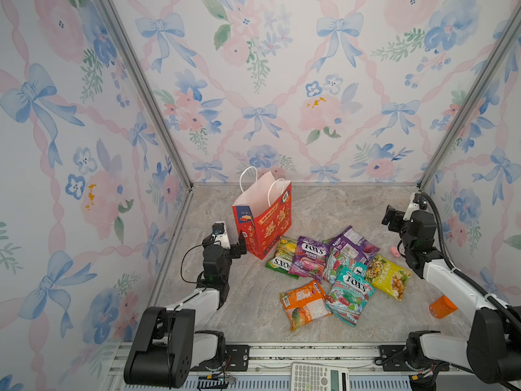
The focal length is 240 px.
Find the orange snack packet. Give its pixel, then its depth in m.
(303, 304), 0.833 m
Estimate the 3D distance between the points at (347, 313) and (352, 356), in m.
0.125
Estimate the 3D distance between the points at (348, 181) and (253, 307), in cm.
77.1
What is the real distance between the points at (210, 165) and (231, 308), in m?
0.680
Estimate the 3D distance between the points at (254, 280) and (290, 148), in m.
0.596
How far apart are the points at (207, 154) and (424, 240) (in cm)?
94.8
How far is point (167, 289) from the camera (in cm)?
90.1
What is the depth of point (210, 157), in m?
1.152
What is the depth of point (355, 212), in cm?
112.5
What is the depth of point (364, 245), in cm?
98.0
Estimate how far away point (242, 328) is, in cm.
81.3
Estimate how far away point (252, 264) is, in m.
0.955
